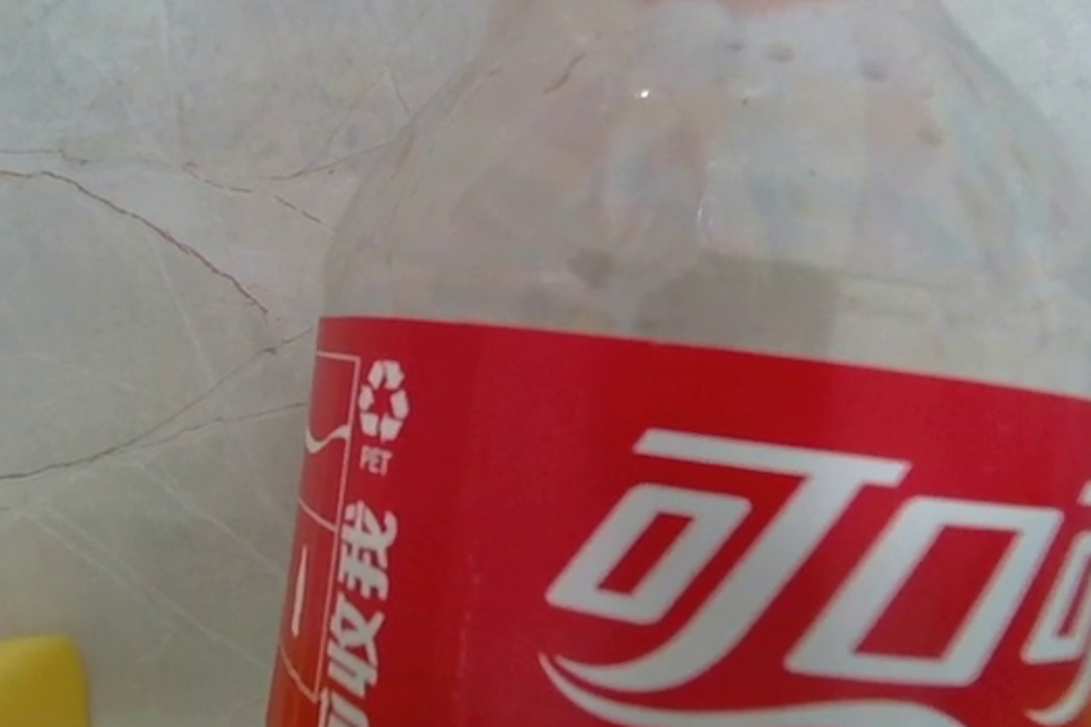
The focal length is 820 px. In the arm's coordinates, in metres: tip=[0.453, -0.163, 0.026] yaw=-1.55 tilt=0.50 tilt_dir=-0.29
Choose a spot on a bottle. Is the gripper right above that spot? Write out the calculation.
Bottle: pixel (717, 487)
Spot straight below the gripper: (483, 675)
Gap right in the image ≈ 0.009 m
Gap up in the image ≈ 0.026 m
Image right, in the arm's axes = (cos(yaw), sin(yaw)) = (cos(-1.55), sin(-1.55)) = (0.021, -1.000)
Image up, in the arm's axes = (-sin(yaw), cos(yaw)) = (1.000, 0.021)
Move = gap right × image right + gap up × image up = 0.009 × (0.021, -1.000) + 0.026 × (1.000, 0.021) = (0.026, -0.008) m
Goal = tip + move = (0.453, -0.163) + (0.026, -0.008) = (0.479, -0.171) m
Length of the move = √(0.026² + (-0.008)²) = 0.027 m
Lined up (within 0.02 m)? 0.027 ≥ 0.02, so no
